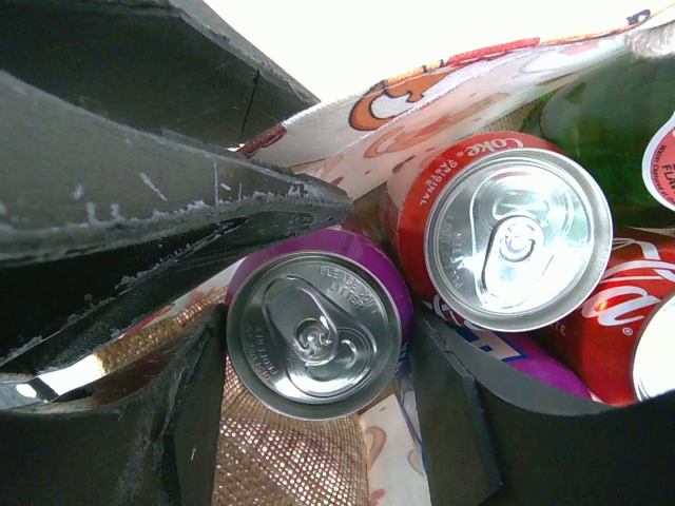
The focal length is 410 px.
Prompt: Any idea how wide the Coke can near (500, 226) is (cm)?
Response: 5.9 centimeters

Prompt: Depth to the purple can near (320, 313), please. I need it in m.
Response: 0.118 meters

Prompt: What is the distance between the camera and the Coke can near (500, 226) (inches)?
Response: 4.5 inches

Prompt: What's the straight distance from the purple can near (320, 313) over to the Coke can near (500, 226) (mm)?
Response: 56 millimeters

